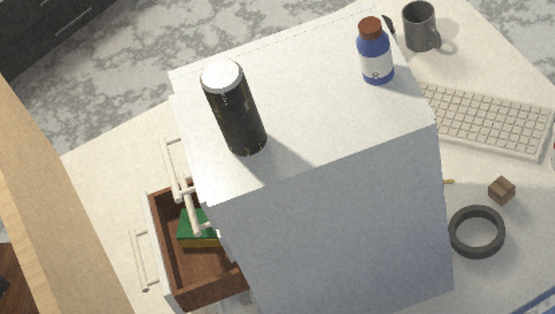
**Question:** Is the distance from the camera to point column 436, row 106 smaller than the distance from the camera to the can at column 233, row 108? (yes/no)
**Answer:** no

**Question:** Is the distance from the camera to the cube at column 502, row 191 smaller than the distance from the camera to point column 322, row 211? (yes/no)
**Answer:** no

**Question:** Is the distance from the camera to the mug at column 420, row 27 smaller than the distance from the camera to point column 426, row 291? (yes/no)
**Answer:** no

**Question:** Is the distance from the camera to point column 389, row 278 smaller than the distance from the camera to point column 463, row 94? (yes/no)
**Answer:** yes

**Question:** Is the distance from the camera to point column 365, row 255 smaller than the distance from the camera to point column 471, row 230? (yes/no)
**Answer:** yes

